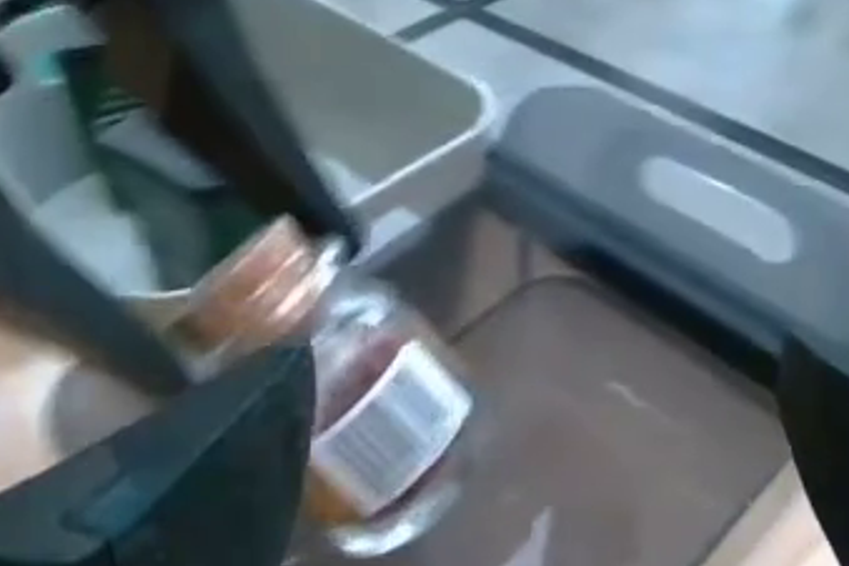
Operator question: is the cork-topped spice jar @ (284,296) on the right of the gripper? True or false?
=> False.
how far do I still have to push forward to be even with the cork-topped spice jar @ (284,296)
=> 0.035 meters.
